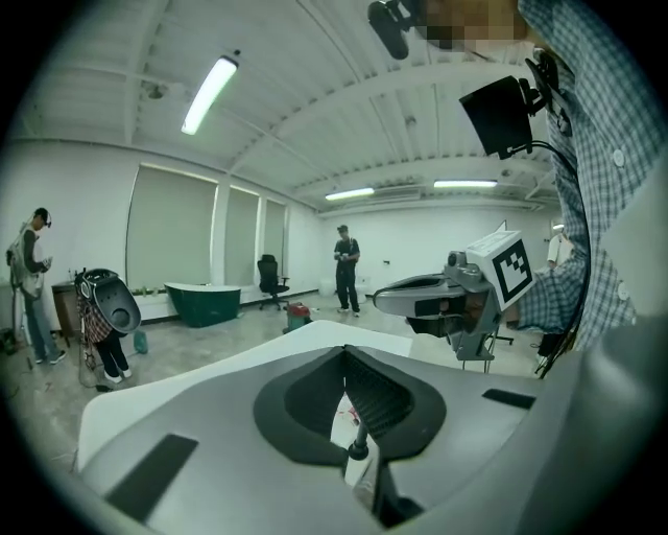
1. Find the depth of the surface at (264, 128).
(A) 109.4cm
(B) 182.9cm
(B) 182.9cm
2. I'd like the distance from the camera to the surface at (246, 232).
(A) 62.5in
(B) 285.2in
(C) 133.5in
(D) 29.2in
(C) 133.5in
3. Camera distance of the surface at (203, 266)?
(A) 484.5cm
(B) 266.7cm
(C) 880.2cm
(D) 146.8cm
(B) 266.7cm
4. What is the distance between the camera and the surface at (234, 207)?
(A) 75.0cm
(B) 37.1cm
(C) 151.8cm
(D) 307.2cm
(D) 307.2cm
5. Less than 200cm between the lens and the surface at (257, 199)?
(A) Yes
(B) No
(B) No
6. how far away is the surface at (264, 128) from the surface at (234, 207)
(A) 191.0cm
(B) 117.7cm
(A) 191.0cm
